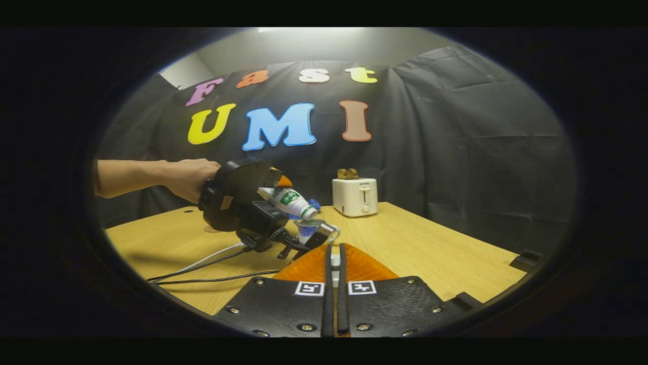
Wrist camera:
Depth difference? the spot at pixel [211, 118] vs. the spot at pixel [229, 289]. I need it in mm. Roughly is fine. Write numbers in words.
Four hundred forty-eight millimetres.
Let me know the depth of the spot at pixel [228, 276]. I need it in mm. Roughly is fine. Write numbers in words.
One hundred seventy-four millimetres.
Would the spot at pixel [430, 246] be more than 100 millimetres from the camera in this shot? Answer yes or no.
Yes.
